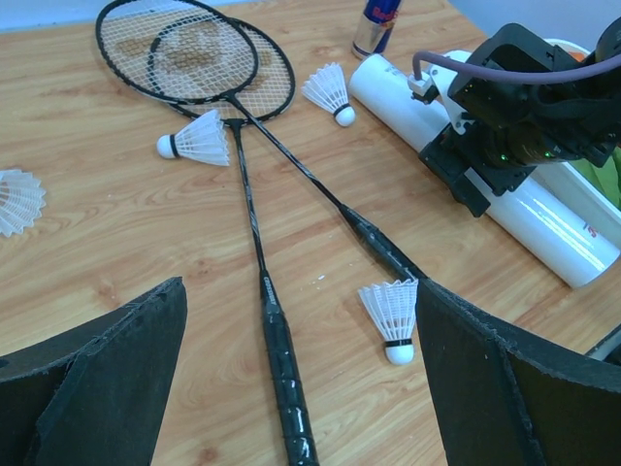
Euclidean distance, fingertips → the shuttlecock near column 389, row 298 (inches)? Number only.
10.3
